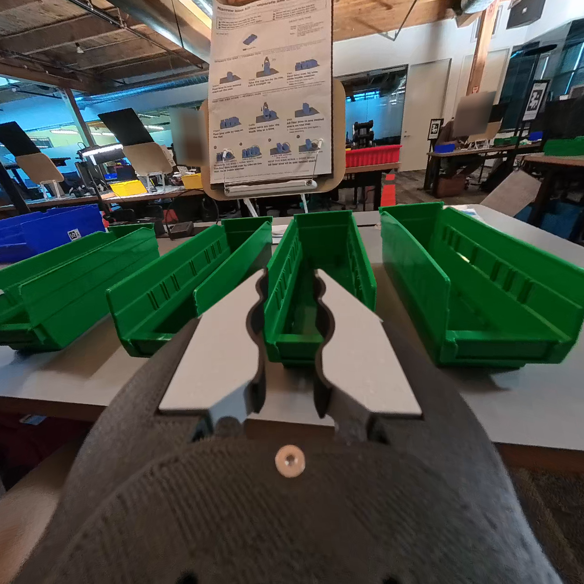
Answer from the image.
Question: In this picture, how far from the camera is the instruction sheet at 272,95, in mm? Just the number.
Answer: 540

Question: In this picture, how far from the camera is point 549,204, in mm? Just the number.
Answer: 2047

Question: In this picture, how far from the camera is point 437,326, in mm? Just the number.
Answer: 225

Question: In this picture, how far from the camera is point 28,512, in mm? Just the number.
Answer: 271

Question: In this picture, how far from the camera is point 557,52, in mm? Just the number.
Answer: 4489

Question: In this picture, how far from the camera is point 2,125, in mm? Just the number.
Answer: 1885

